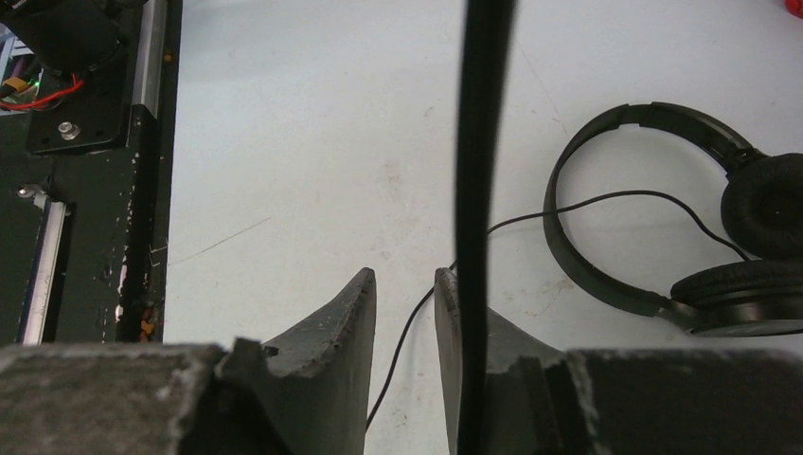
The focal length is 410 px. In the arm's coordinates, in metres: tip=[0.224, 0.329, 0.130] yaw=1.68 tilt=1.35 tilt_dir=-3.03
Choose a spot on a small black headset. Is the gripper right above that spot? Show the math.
Small black headset: at (740, 299)
Where the gripper would land: (404, 342)
Error right in the picture ≈ 0.178 m
Error up in the picture ≈ 0.011 m
Picture right, in the arm's axes = (cos(yaw), sin(yaw)) = (cos(1.68), sin(1.68)) = (-0.109, 0.994)
Picture up, in the arm's axes = (-sin(yaw), cos(yaw)) = (-0.994, -0.109)
Move = error right * picture right + error up * picture up = 0.178 * (-0.109, 0.994) + 0.011 * (-0.994, -0.109) = (-0.030, 0.176) m
Target = tip + move = (0.224, 0.329) + (-0.030, 0.176) = (0.194, 0.505) m
Distance to move = sqrt((-0.030)^2 + 0.176^2) = 0.179 m
Lined up (within 0.02 m)? 0.179 >= 0.02, so no
